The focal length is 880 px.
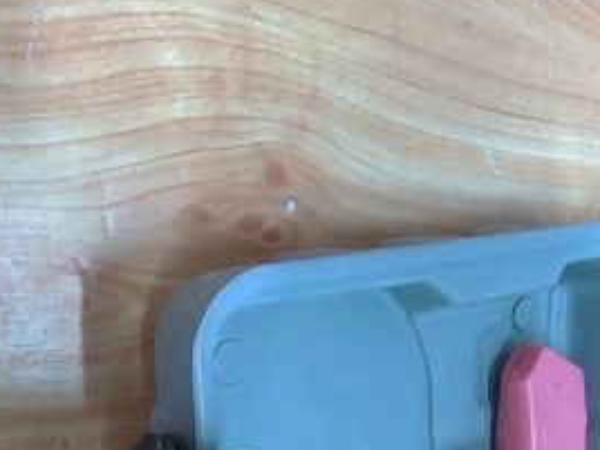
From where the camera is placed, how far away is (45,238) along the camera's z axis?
0.142 m

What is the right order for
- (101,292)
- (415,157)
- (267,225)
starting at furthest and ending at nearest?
(415,157), (267,225), (101,292)

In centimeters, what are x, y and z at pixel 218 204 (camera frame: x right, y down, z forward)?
(-1.5, -0.3, 16.3)

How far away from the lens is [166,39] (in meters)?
0.155

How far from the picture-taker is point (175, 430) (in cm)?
14.1

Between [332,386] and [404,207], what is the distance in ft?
0.140

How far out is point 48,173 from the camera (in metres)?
0.142

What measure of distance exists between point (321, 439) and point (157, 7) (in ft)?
0.283

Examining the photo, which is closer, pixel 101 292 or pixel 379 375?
pixel 101 292

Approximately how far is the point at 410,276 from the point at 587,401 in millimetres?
71

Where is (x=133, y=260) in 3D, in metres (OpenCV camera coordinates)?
(-0.029, 0.006, 0.152)

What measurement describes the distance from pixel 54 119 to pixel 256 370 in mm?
58

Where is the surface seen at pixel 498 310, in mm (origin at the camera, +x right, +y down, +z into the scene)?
(43, 19, 198)

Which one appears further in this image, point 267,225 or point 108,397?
point 267,225

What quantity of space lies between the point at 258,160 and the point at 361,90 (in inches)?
1.13

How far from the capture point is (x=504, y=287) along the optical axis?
18.2 centimetres

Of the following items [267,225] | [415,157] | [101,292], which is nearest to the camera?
[101,292]

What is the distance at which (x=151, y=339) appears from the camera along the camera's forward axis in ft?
0.506

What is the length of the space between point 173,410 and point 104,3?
2.68 inches

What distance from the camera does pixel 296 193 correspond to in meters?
0.174

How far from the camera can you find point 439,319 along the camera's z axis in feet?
0.618

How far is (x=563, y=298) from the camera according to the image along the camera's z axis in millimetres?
208

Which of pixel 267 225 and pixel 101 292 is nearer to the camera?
pixel 101 292
